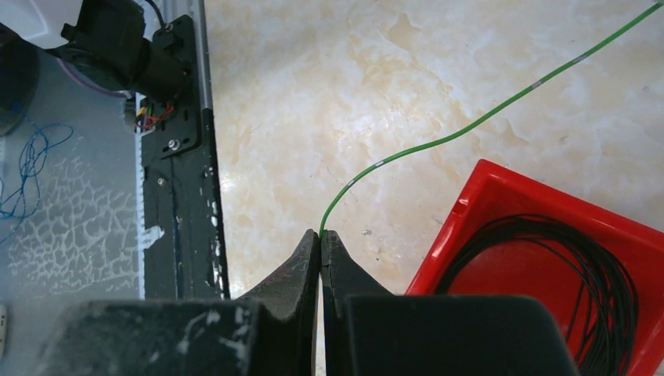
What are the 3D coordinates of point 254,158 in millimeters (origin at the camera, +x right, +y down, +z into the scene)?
(-88, -36, 384)

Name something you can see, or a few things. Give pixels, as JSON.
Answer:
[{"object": "thread-fine green wire", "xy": [469, 128]}]

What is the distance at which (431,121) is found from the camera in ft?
1.01

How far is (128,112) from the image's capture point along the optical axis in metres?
0.49

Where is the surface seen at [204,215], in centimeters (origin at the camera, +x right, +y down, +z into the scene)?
(-15.0, 2.9, 39.7)

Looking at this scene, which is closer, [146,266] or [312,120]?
[312,120]

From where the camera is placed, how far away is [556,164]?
26.2cm

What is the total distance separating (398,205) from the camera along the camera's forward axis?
0.31 m

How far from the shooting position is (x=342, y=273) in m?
0.09

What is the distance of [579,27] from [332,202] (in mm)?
254

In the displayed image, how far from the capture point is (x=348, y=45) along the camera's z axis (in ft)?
1.18

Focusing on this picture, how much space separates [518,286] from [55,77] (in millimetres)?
759

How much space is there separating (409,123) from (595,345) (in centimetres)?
21.1

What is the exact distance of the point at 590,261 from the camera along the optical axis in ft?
0.68

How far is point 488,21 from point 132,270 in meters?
0.48

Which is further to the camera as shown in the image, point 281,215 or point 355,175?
point 281,215

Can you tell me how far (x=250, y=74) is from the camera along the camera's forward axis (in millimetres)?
409

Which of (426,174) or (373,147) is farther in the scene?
(373,147)
